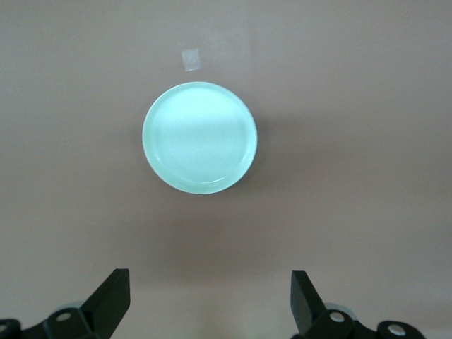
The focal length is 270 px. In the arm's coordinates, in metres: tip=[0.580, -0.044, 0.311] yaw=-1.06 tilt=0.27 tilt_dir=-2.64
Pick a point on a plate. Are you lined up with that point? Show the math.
Plate: at (200, 132)
Where the gripper would land: (221, 143)
Gap right in the picture ≈ -0.035 m
Gap up in the picture ≈ 0.021 m
Picture right, in the arm's axes = (cos(yaw), sin(yaw)) = (cos(-1.06), sin(-1.06)) = (0.489, -0.872)
Picture up, in the arm's axes = (-sin(yaw), cos(yaw)) = (0.872, 0.489)
Move = gap right · picture right + gap up · picture up = -0.035 · (0.489, -0.872) + 0.021 · (0.872, 0.489) = (0.001, 0.041) m
New position = tip + move = (0.580, -0.044) + (0.001, 0.041) = (0.581, -0.003) m
Length of the move = √(0.001² + 0.041²) = 0.041 m
Lined up (within 0.02 m)? 0.041 ≥ 0.02, so no
